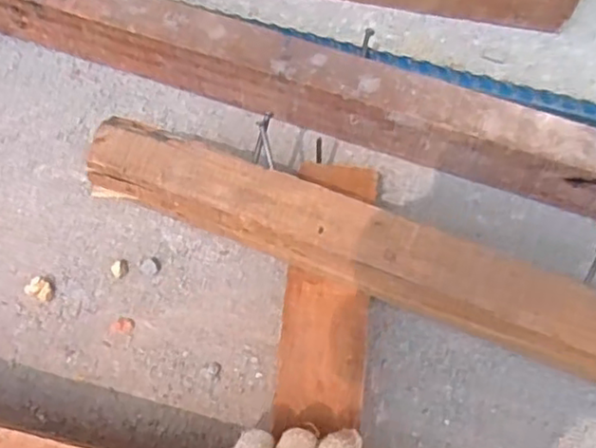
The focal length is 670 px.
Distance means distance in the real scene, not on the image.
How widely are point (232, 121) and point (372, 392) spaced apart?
0.745 ft

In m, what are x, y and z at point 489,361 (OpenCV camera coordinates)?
(0.131, 0.094, 0.464)

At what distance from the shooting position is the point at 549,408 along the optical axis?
1.484 ft

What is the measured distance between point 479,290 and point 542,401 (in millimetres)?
125

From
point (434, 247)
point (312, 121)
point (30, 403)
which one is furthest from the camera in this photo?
point (312, 121)

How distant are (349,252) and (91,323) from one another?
0.663 feet

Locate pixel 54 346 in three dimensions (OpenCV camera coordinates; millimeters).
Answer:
(-171, 86, 461)

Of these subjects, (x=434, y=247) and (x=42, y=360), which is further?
(x=42, y=360)

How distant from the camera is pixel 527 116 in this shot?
454 mm

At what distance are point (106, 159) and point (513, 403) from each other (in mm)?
309

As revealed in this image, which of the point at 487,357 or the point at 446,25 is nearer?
the point at 487,357

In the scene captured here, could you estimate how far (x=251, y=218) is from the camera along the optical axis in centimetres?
39.0

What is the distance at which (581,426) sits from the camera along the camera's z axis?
0.45 m

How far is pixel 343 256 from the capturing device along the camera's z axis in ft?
1.26

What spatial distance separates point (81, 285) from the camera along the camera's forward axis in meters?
0.48

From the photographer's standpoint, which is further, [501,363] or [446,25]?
[446,25]

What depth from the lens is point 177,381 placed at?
0.45 m

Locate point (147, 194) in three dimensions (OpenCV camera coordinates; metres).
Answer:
(-0.095, -0.019, 0.416)

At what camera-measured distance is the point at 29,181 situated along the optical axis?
19.77 inches

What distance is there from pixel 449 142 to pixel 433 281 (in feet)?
0.41

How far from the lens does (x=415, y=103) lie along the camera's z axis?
0.46 meters

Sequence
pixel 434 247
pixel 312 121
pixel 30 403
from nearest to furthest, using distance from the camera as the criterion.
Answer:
pixel 434 247 < pixel 30 403 < pixel 312 121

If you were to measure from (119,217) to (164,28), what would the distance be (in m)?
0.14
